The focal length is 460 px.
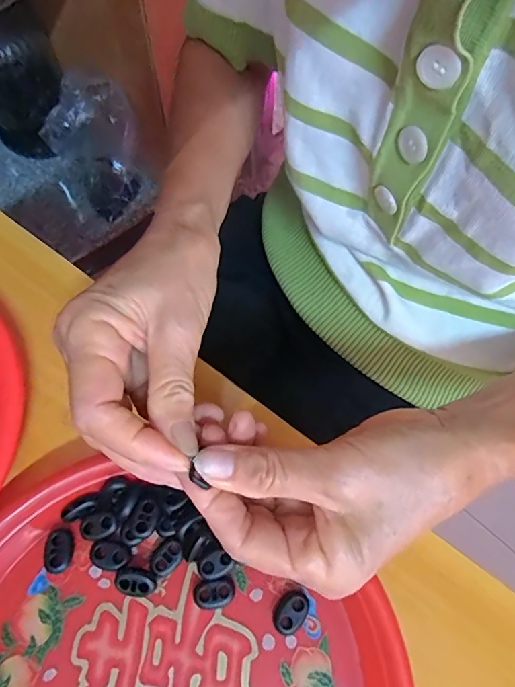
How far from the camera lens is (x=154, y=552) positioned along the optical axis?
255 millimetres

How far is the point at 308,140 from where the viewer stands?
0.276 m

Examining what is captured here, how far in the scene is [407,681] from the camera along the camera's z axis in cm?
22.0

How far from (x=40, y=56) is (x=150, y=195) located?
294mm

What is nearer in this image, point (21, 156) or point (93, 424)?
point (93, 424)

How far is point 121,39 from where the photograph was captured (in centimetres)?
73.5

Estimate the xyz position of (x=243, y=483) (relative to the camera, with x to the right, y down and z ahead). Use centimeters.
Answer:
(-0.6, 5.9, 19.1)

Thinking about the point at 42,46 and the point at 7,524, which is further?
the point at 42,46

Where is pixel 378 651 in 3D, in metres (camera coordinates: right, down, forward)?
(0.062, 0.156, 0.232)

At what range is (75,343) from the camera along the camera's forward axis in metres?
0.191

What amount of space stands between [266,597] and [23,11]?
0.908m

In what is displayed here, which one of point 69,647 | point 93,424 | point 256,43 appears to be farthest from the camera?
point 256,43

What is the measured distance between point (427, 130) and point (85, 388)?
0.629ft

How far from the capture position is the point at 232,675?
0.235 metres

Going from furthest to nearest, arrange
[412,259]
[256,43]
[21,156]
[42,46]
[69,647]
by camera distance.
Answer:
1. [21,156]
2. [42,46]
3. [256,43]
4. [412,259]
5. [69,647]

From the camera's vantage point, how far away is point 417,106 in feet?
0.689

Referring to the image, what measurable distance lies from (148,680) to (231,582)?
0.200 feet

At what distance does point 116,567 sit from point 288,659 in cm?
10.3

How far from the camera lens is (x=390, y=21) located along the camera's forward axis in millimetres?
199

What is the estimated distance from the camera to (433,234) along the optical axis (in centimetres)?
24.9

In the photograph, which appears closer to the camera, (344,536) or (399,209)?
(344,536)

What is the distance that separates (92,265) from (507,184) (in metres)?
0.776

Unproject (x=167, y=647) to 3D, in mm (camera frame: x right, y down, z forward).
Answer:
(-47, 159, 239)
